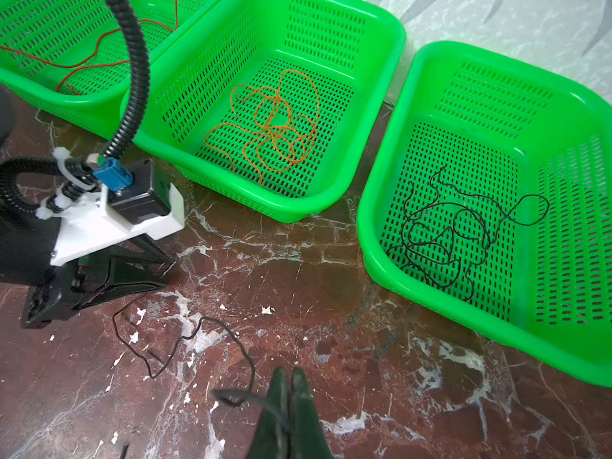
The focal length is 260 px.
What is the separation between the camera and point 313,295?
30.8 centimetres

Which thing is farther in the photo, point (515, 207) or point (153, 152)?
point (515, 207)

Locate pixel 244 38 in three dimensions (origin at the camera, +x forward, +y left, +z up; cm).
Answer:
(41.9, 10.2, 29.4)

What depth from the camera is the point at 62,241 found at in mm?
171

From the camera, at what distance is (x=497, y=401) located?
0.291 metres

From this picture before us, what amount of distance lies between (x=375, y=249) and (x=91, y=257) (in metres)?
0.229

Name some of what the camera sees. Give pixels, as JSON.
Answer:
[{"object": "black cable", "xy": [182, 337]}]

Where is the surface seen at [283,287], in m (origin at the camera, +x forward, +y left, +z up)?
(0.307, 0.029, -0.064)

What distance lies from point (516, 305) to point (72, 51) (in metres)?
0.748

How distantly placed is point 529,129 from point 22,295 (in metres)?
0.704

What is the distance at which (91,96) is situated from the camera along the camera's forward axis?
0.866ft

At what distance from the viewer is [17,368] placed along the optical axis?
232mm

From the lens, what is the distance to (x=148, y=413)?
0.236m

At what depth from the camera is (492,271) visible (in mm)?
350

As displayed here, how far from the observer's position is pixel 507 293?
342 mm

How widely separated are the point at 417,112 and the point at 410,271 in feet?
0.865

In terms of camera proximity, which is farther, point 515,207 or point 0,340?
point 515,207
